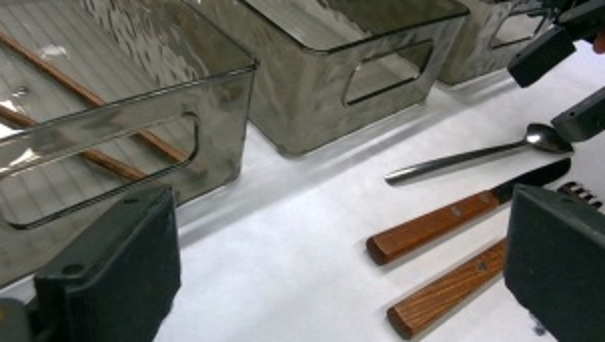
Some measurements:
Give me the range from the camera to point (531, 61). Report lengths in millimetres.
~292 mm.
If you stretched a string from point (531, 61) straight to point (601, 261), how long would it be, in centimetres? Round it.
~26 cm.
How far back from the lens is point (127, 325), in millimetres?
~73 mm.
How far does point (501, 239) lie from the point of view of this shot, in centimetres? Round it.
~26 cm.
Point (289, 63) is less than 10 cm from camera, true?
No.
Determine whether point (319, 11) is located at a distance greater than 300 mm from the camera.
Yes.
